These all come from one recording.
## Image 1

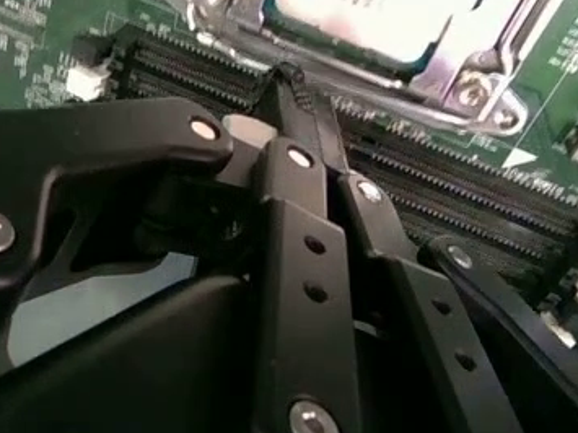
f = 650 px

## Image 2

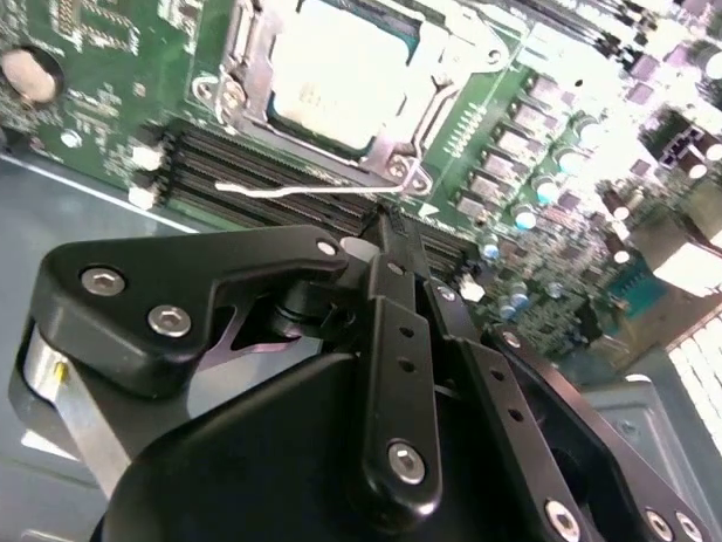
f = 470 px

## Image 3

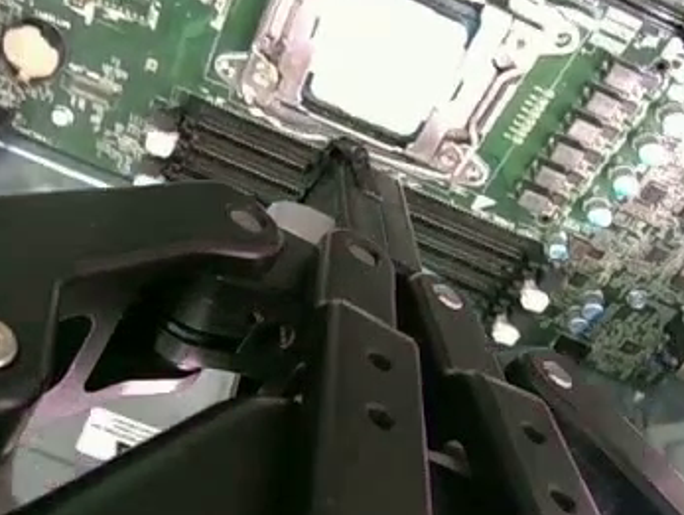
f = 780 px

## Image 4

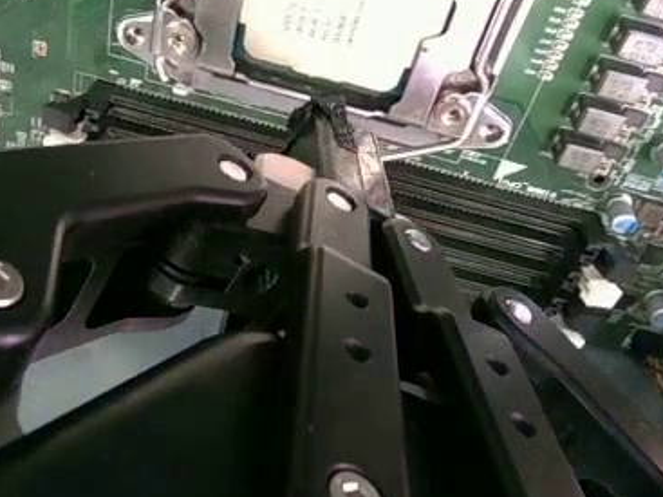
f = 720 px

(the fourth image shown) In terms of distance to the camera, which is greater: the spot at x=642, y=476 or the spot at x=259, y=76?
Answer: The spot at x=259, y=76.
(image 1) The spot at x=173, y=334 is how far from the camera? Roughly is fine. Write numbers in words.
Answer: Eight centimetres.
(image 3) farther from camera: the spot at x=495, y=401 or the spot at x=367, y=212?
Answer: The spot at x=367, y=212.
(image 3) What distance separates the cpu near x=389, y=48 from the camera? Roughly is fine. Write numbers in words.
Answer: Twenty-five centimetres.
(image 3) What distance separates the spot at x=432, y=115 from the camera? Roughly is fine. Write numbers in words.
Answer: Twenty-seven centimetres.
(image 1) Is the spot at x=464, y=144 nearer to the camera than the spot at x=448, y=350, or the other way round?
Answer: The spot at x=448, y=350.
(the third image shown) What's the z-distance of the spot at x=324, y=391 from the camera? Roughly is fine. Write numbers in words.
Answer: Nine centimetres.
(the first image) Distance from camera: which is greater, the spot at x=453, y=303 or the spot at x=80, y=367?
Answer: The spot at x=453, y=303.
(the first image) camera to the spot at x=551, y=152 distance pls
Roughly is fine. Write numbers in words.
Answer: Seventeen centimetres.
